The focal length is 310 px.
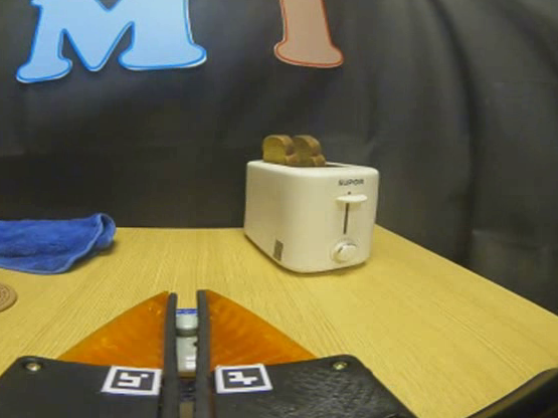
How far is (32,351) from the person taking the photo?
152mm

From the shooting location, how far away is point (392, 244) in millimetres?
536

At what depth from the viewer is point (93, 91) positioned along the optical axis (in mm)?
425

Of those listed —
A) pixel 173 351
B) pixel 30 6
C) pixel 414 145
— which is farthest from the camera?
pixel 414 145

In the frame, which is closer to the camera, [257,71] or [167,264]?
[167,264]

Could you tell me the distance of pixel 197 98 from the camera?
0.50 meters

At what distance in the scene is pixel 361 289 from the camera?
1.187 ft

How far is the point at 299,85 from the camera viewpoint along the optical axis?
0.56 meters

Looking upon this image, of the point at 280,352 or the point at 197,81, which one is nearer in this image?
the point at 280,352

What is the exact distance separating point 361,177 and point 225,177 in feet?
0.87

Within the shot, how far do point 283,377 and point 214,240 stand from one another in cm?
44.3

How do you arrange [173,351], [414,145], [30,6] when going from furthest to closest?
1. [414,145]
2. [30,6]
3. [173,351]

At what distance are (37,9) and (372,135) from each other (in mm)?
785

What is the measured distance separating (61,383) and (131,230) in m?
0.50

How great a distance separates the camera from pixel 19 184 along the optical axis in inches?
16.29

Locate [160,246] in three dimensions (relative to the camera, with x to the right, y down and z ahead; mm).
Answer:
(-180, 68, 442)

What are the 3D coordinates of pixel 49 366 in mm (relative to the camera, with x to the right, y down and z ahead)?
(-57, 53, 55)

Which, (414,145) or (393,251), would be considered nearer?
(393,251)

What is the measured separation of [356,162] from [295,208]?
0.32 meters

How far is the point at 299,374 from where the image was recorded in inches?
2.93

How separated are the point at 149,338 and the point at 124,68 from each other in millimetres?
529

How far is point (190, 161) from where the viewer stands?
0.52 m

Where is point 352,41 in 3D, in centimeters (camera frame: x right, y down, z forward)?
(21.8, -41.8, 58.3)
